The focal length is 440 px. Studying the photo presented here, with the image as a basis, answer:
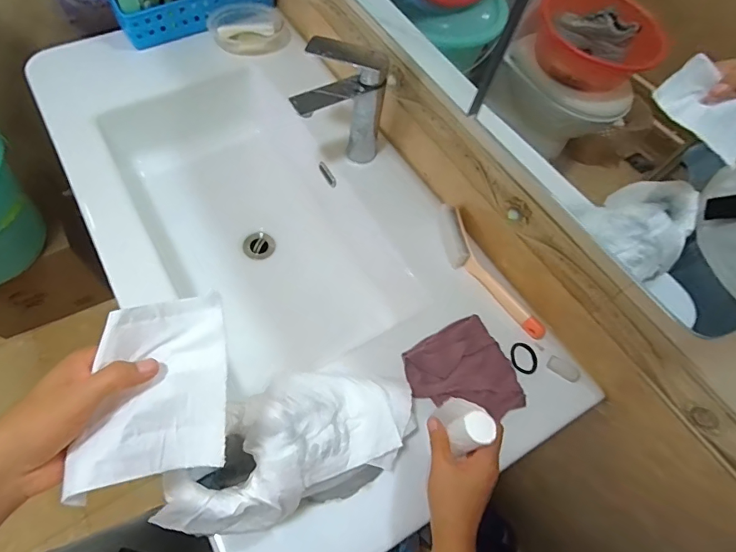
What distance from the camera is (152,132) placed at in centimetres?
81.6

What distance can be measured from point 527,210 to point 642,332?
0.187 metres

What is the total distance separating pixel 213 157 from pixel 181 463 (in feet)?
2.348

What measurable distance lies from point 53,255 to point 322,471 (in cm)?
109.5

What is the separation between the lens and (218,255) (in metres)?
0.891

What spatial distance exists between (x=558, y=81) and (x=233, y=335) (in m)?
1.255

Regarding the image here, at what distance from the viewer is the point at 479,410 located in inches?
17.50

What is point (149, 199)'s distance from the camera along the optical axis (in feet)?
2.720

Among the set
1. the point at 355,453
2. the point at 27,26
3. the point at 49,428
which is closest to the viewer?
the point at 49,428

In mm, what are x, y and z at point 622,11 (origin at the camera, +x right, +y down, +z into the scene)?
(752, -788, 1406)

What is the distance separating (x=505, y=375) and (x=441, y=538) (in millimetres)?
227

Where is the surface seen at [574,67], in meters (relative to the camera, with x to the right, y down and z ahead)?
(0.598, -0.608, 1.365)

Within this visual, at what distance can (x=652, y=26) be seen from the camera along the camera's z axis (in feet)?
4.658

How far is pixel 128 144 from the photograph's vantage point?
794 millimetres

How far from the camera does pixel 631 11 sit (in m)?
1.401

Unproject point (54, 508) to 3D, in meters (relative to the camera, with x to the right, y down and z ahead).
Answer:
(-0.815, 0.607, 1.084)

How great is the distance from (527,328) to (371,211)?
1.081 feet

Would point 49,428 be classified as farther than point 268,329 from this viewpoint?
No

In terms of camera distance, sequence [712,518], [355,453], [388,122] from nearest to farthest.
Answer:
[355,453]
[712,518]
[388,122]

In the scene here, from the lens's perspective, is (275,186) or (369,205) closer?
(369,205)

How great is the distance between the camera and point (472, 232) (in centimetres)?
69.4

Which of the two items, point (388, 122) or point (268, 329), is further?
point (268, 329)

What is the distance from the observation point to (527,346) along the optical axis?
629 mm
